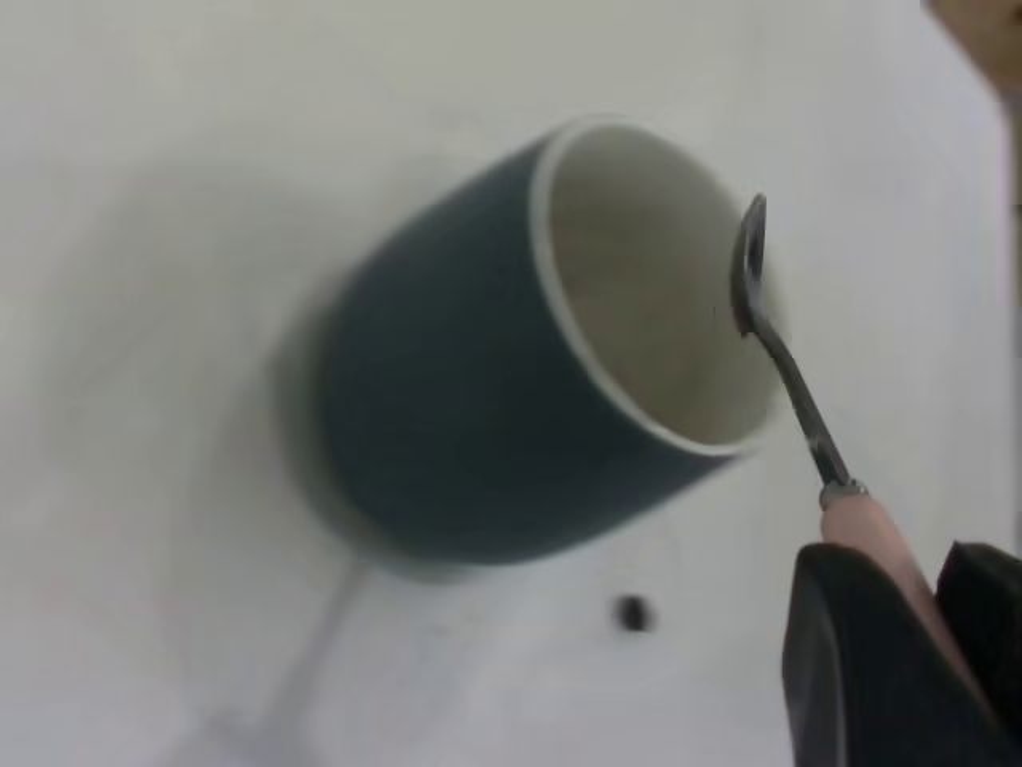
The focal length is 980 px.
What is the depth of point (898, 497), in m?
0.43
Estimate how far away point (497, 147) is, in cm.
34.0
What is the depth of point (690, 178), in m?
0.24
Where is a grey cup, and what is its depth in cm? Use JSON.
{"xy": [537, 368], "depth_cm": 19.2}
